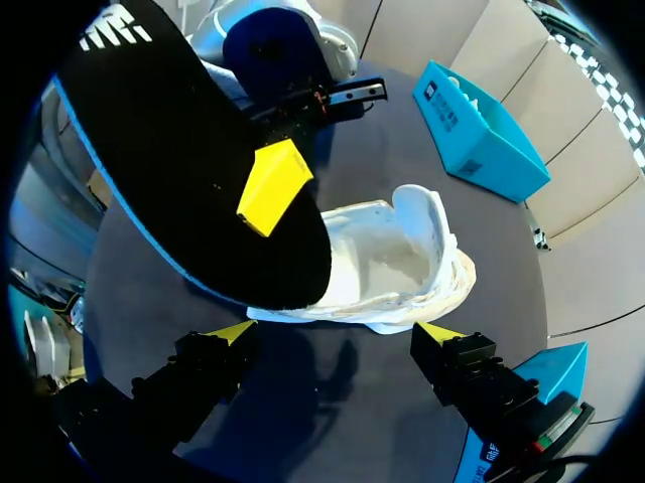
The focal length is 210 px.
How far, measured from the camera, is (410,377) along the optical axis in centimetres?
22.3

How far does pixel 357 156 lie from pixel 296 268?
0.917 feet

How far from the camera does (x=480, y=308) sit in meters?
0.281

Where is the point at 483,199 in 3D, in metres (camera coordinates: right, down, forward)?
(0.324, -0.107, 0.380)

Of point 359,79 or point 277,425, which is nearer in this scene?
point 359,79

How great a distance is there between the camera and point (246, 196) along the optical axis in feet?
0.259

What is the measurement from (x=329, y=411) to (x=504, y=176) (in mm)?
541

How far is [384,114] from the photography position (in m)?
0.410

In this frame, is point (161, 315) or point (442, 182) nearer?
point (161, 315)

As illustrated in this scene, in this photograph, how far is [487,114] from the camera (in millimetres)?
497

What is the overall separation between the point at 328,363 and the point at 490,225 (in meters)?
0.399

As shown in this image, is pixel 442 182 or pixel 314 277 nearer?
pixel 314 277

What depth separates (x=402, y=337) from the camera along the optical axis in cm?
24.0

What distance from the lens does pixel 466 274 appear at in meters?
0.218

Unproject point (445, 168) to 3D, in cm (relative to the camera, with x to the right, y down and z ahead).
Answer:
(22.7, -16.5, 37.7)

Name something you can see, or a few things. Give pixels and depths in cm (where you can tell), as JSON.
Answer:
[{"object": "shoe", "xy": [393, 266]}, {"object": "insole", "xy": [192, 181], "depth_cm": 5.7}]

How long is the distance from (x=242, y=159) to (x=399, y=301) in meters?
0.131

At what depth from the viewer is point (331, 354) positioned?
0.715 ft
